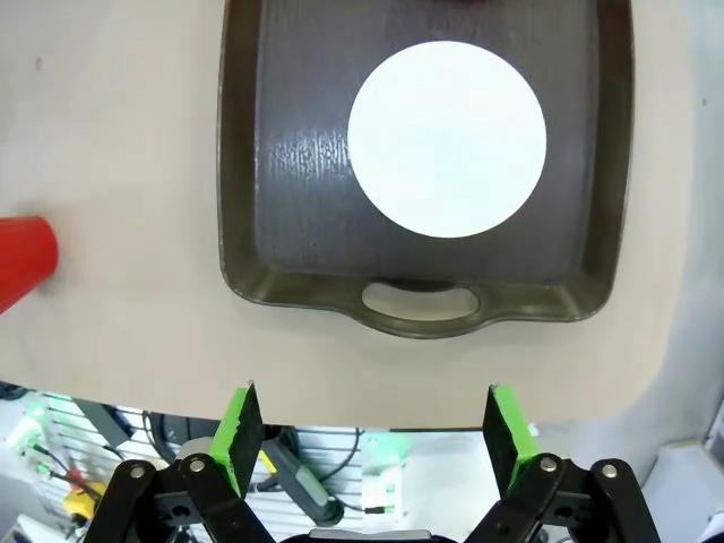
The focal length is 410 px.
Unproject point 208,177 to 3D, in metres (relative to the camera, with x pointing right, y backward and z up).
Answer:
(-0.120, -0.289, 0.078)

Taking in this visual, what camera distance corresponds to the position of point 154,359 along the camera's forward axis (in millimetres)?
341

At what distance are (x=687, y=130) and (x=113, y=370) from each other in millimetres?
570

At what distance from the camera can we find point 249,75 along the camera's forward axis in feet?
0.83

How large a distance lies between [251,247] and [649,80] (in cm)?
34.1

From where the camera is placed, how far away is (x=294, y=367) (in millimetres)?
334

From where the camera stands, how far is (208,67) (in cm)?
26.3

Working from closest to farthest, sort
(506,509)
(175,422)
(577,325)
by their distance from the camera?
1. (506,509)
2. (577,325)
3. (175,422)

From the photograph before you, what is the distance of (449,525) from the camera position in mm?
453

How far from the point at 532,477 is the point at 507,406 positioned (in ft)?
0.11

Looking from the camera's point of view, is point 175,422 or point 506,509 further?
point 175,422

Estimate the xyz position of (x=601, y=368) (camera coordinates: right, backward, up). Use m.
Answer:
(0.209, -0.321, -0.078)

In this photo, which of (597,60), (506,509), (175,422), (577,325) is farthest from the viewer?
(175,422)

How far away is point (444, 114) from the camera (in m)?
0.21

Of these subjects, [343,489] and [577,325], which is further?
[343,489]

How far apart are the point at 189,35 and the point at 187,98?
52mm

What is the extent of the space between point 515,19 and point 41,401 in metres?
0.88

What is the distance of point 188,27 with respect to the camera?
9.93 inches

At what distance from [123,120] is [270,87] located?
0.428 feet

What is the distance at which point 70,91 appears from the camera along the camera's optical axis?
267mm

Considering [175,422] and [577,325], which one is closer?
[577,325]

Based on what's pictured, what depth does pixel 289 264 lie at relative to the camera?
0.992 feet

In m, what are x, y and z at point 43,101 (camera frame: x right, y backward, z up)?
(-0.301, -0.269, 0.167)
